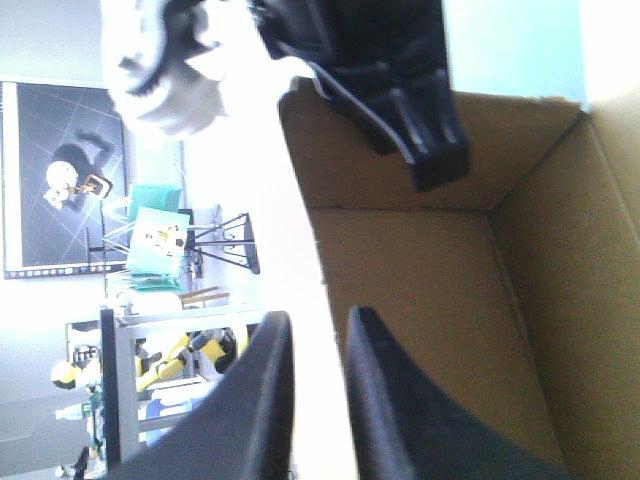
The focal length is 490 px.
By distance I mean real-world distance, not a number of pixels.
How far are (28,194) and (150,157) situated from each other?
43.61 inches

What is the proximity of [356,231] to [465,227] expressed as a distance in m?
0.09

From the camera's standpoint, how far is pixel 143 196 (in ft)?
10.51

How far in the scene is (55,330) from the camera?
4.33 meters

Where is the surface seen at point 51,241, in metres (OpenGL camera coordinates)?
(-2.406, -0.238, -4.546)

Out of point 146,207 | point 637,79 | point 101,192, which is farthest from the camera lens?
point 101,192

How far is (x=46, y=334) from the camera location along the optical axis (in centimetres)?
431.0

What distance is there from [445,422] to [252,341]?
0.04m

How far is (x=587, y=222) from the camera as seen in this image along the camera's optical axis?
28.9cm

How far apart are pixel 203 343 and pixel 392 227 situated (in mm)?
3208

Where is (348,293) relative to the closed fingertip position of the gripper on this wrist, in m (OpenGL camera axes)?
(0.018, -0.016, -0.177)

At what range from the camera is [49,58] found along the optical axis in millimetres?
4636

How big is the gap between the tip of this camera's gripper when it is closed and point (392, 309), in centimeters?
19.3

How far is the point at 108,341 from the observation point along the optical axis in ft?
5.53

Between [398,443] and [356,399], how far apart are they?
3.4 cm

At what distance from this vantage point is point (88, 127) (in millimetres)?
4811

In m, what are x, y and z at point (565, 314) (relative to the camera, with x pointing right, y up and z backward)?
(0.152, -0.061, -0.304)

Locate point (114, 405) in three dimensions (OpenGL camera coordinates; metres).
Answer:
(-0.676, -0.639, -1.677)

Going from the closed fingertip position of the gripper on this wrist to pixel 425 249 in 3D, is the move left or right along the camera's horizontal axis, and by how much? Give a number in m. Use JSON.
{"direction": "right", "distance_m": 0.072}

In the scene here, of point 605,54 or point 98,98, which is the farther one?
point 98,98

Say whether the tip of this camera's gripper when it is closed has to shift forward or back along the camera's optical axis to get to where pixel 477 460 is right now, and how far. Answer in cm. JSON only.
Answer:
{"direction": "back", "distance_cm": 5.9}

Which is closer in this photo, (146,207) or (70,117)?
(146,207)

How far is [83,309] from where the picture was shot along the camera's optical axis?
14.486 feet

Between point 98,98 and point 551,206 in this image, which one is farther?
point 98,98

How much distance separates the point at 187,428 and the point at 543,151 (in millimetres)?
296

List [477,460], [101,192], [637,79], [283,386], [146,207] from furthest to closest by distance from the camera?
[101,192]
[146,207]
[637,79]
[283,386]
[477,460]

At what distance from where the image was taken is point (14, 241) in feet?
14.60
